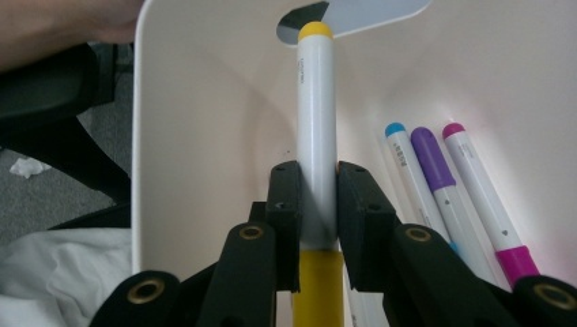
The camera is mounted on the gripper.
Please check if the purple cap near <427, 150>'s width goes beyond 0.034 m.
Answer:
nope
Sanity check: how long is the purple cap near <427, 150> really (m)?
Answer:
Probably 0.043 m.
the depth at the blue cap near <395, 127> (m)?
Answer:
0.215 m.
